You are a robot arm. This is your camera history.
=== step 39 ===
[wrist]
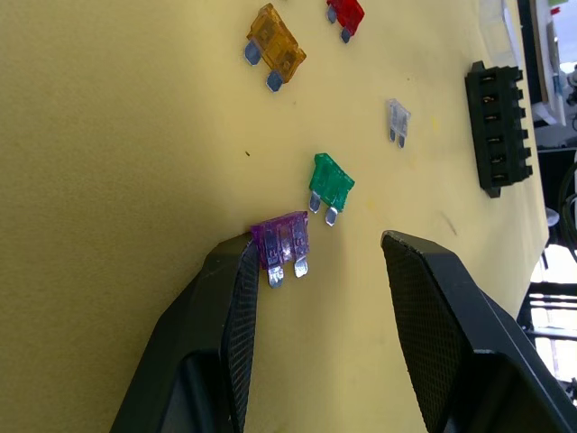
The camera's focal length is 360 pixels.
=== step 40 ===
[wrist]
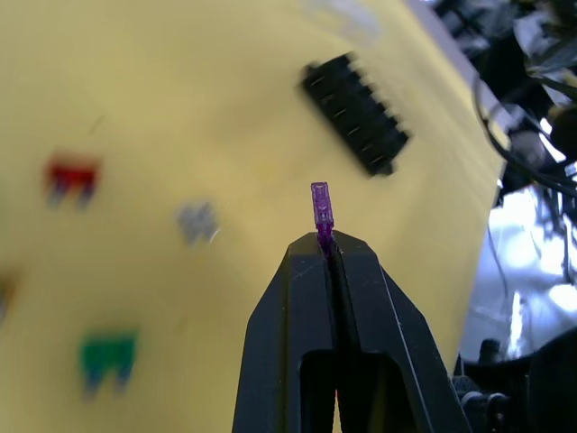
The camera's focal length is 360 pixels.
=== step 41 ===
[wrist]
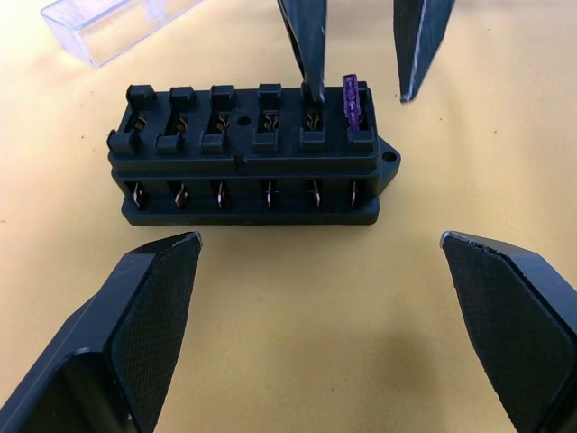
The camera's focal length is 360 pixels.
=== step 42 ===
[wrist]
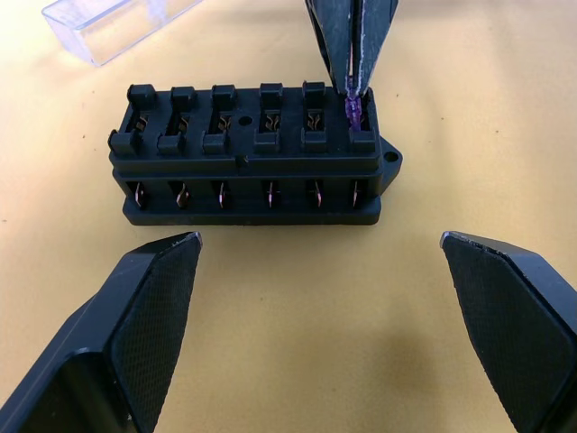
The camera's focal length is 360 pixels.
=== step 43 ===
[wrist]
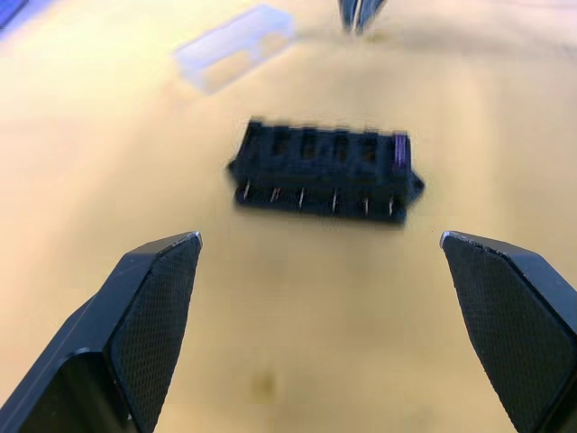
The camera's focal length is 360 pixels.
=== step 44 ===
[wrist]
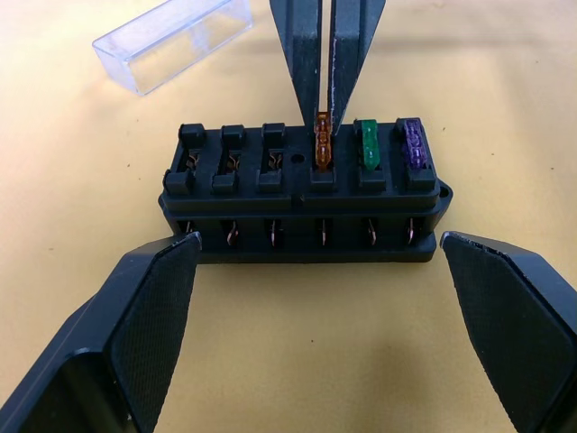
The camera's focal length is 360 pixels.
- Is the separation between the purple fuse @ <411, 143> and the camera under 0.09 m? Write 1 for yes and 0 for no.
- 0
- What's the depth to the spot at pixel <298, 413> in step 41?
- 0.098 m
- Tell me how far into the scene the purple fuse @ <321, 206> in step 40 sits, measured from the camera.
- 0.102 m
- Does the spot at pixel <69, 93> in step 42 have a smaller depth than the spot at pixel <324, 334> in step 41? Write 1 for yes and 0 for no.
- 0
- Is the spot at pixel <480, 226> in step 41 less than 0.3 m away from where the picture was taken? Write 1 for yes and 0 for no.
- 1
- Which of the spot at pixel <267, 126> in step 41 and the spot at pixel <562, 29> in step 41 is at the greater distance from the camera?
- the spot at pixel <562, 29> in step 41
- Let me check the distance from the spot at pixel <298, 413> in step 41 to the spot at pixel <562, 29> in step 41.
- 0.220 m
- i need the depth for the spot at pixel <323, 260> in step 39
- 0.117 m
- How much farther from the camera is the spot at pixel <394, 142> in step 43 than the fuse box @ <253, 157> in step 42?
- 0.067 m
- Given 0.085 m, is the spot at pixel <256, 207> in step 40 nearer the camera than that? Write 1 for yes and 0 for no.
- 0
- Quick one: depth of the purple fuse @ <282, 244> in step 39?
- 0.096 m
